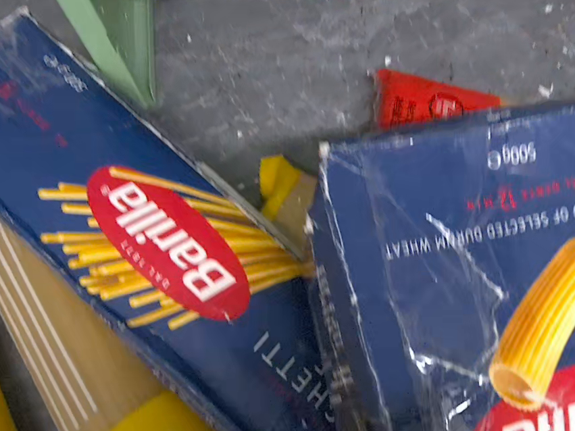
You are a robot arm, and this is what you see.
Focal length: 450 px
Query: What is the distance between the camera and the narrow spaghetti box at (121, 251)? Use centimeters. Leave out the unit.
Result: 20.4
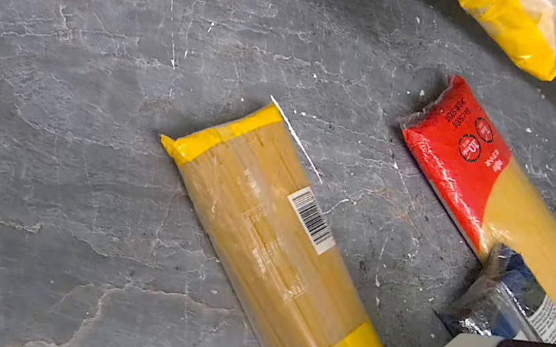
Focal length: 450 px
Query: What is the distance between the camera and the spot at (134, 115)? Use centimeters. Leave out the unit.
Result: 28.1
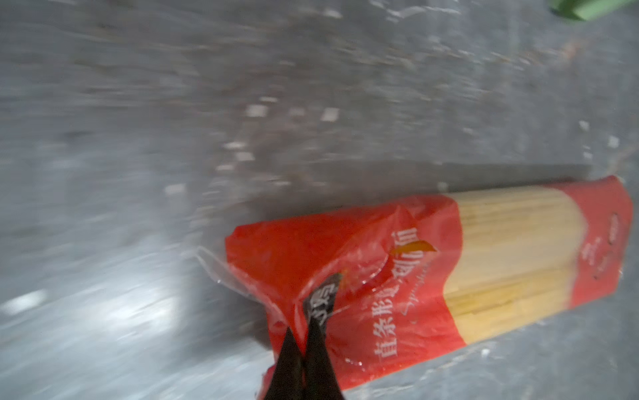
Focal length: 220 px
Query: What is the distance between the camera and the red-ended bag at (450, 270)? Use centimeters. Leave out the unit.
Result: 11.8
